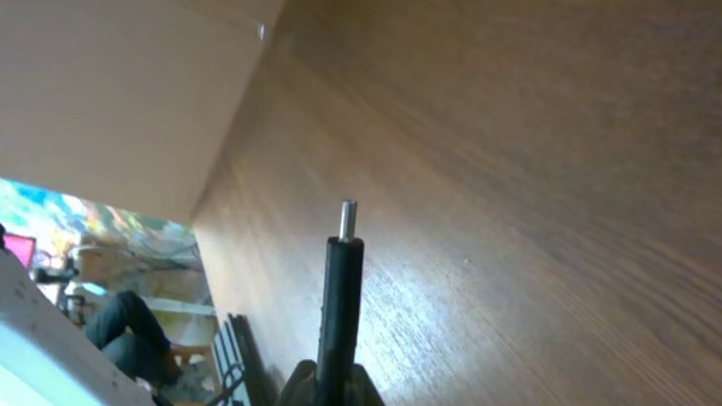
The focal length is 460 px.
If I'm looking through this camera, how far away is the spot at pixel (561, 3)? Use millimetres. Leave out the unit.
336

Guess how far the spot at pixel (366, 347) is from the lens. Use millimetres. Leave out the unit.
400

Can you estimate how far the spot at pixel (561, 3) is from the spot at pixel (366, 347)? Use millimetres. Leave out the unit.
307

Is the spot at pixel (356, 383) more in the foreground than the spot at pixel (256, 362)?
yes

